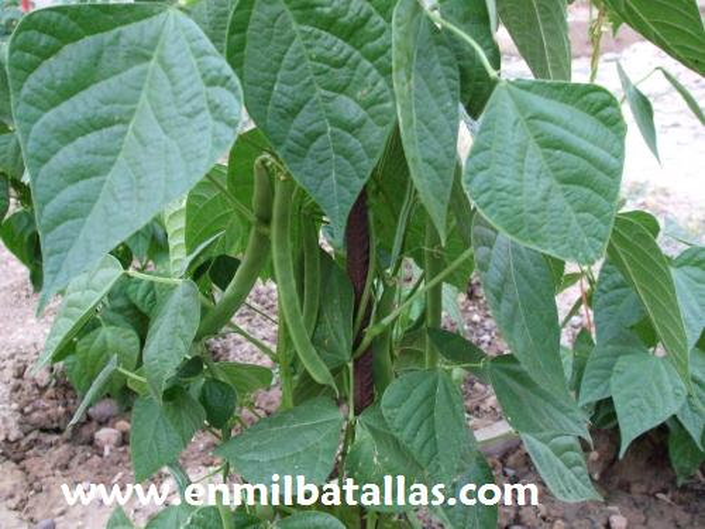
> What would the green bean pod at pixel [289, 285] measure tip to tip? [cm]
Probably 13.7 centimeters.
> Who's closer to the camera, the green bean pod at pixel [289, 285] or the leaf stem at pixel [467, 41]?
The leaf stem is the nearer one.
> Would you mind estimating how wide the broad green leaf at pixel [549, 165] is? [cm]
About 9.5 centimeters, judging by the image.
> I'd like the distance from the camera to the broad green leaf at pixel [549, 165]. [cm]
68.9 centimeters or so.
